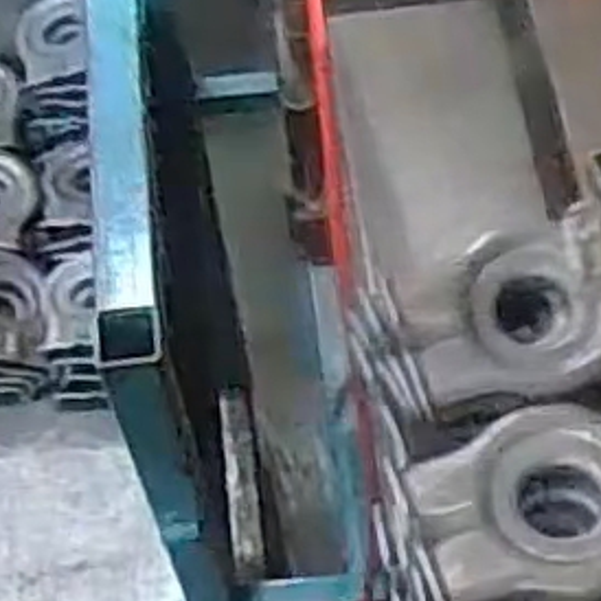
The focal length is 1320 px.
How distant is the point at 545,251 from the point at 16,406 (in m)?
0.667

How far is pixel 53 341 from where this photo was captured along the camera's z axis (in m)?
1.201

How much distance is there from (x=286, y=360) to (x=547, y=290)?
1294mm

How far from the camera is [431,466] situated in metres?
0.619

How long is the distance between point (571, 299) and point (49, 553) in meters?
0.627

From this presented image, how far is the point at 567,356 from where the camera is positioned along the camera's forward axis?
649 mm

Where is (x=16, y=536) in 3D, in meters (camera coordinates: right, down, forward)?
(-0.247, 0.206, 1.156)

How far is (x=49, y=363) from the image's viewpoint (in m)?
1.180

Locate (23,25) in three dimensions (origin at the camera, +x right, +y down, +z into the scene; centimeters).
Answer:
(-26.2, -25.8, 132.5)

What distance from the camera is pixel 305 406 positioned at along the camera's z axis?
193.4 centimetres

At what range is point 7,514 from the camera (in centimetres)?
116.9

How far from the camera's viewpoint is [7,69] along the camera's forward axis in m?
1.345

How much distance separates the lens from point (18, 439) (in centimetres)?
120.7

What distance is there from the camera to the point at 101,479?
1.191 metres

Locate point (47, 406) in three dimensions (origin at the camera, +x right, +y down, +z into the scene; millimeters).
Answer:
(-230, 98, 1220)

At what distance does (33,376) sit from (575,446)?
692 mm
